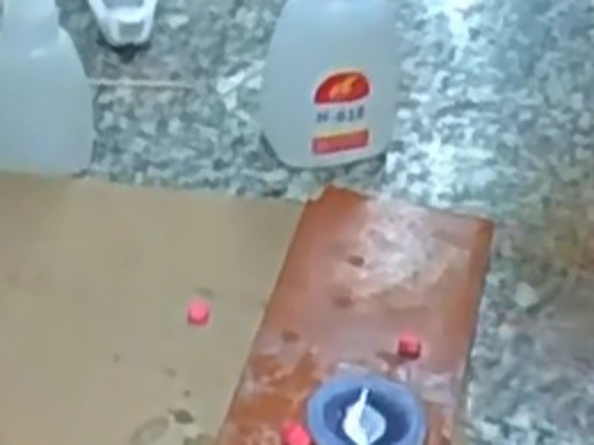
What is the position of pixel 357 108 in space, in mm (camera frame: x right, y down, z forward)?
(20, -37, 437)

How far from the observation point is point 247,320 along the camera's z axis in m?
0.379

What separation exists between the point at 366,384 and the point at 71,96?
0.142 m

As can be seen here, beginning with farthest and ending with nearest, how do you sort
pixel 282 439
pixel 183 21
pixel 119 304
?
1. pixel 183 21
2. pixel 119 304
3. pixel 282 439

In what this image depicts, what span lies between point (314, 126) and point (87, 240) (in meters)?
0.085

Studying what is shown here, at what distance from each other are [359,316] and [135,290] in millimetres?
67

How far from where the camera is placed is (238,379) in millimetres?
357

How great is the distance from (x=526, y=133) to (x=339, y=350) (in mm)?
145

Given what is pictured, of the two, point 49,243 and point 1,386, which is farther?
point 49,243

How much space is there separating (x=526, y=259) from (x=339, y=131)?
0.244ft

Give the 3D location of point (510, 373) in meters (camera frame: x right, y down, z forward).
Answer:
(0.060, 0.043, 0.377)

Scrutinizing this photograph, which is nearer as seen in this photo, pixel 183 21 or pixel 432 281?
pixel 432 281

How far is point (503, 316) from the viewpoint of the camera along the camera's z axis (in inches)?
15.58

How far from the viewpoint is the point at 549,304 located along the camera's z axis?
401 mm

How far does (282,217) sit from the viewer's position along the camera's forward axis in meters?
0.419

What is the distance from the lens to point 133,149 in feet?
1.477

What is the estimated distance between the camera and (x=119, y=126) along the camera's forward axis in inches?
18.07

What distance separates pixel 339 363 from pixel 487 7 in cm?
22.8

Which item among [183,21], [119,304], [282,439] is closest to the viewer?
[282,439]

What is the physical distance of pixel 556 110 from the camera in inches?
19.06

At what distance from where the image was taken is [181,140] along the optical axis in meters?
0.455

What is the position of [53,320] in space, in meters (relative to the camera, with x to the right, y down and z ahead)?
(-0.069, 0.028, 0.375)

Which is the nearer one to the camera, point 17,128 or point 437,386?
point 437,386
